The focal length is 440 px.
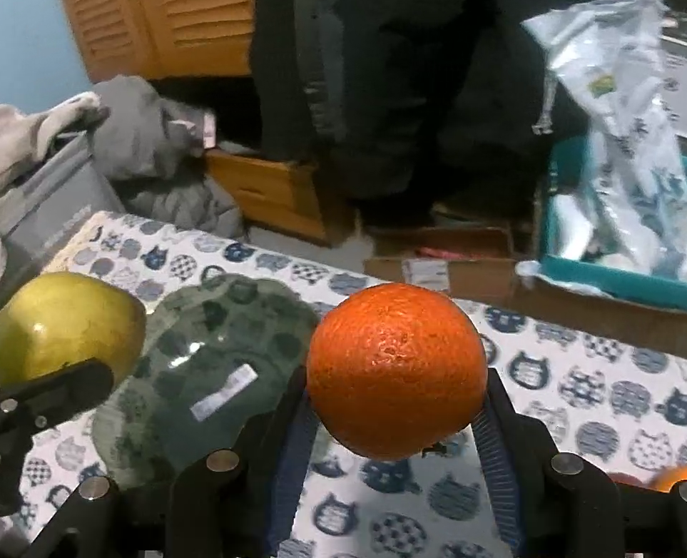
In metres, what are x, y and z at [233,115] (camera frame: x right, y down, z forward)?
(-0.280, -0.400, 1.021)

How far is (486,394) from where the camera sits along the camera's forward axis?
98 millimetres

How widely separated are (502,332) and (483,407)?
29.4 centimetres

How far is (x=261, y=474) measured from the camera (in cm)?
7.6

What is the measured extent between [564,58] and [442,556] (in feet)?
1.597

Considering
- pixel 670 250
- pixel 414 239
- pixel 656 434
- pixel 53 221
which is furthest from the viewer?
pixel 414 239

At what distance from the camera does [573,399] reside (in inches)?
12.87

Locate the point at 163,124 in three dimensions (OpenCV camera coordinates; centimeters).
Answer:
(-38.3, -31.7, 82.9)

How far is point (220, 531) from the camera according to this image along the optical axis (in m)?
0.060

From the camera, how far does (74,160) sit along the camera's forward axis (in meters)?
0.575

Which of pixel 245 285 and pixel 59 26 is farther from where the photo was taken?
pixel 59 26

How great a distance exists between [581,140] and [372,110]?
1.060ft

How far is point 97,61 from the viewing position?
96.1 centimetres

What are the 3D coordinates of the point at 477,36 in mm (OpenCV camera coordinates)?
(172, -325, 505)

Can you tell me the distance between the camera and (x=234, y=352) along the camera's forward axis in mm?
438

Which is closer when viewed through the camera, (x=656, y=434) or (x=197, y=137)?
(x=656, y=434)

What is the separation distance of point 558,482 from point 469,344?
0.128 feet

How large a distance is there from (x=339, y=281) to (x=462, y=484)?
235mm

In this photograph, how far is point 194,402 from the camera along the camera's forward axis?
0.406m

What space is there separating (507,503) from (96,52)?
128.5 centimetres

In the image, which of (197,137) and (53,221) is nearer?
(53,221)

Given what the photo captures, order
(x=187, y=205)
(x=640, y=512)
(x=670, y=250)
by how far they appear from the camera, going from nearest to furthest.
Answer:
(x=640, y=512), (x=670, y=250), (x=187, y=205)

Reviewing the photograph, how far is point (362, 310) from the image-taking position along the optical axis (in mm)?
101
